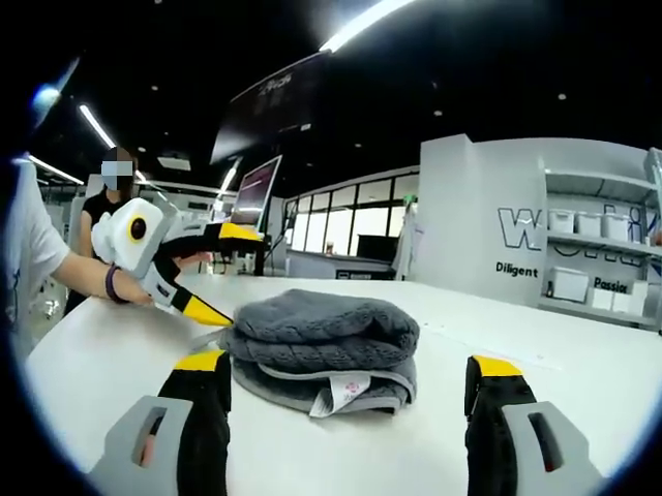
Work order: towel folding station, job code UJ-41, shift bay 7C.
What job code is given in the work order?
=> UJ-41
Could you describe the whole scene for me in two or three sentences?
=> A folded grey towel lies on a white table, with yellow-tipped gripper jaws in the foreground and another gripper held by someone on the left. Behind it is a bright, office-like room with a black ceiling, strip lights and screens, and another person stands in the background. On the right, a white wall carries lettering and shelves holding white containers.
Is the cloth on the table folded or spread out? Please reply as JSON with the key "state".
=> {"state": "folded"}
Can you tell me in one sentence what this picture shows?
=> A folded grey towel sits on a white table while a person holds a white and black gripper with yellow tips beside it.
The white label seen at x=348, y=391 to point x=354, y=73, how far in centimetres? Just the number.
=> 261.1
